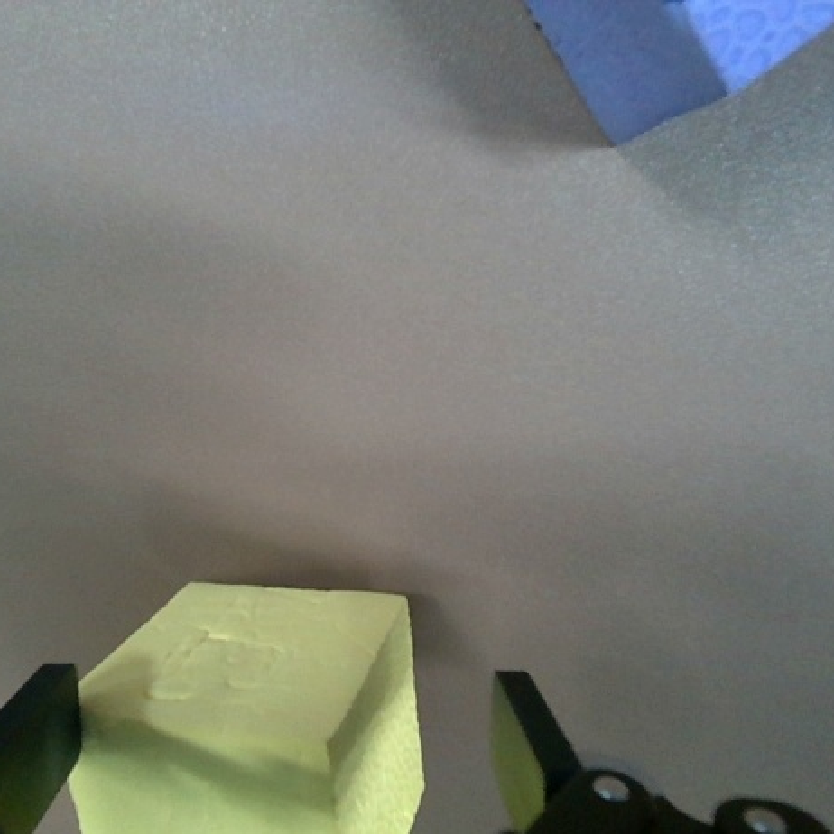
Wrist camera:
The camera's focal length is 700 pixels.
the yellow cube at pixel [264, 722] depth (from camera): 14cm.
